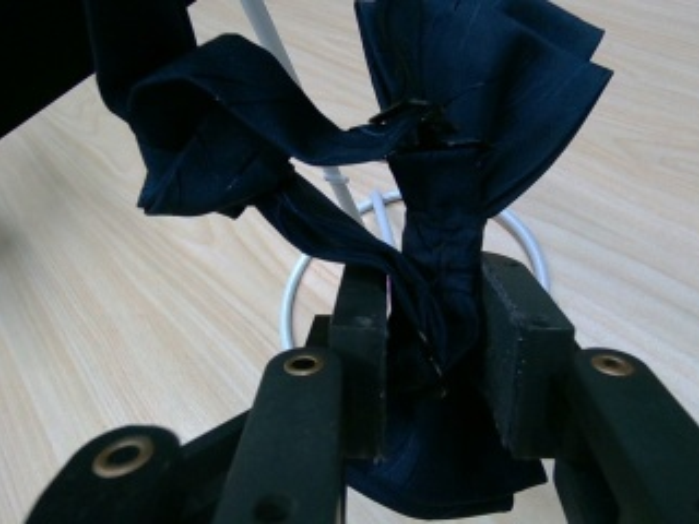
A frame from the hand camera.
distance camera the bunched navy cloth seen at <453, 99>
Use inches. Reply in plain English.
The distance between the lens and the bunched navy cloth seen at <453, 99> is 3 inches.
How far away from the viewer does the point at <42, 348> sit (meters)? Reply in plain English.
The point at <42, 348> has a depth from the camera of 0.30 meters.
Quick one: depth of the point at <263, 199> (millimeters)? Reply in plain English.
From the lens, the point at <263, 199> is about 97 millimeters away.
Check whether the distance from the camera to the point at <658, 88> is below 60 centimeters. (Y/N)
Y
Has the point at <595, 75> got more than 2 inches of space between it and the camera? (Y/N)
Y
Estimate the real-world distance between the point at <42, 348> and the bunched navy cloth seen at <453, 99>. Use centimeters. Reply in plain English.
Straight-line distance, the point at <42, 348> to the bunched navy cloth seen at <453, 99>: 31 centimeters.
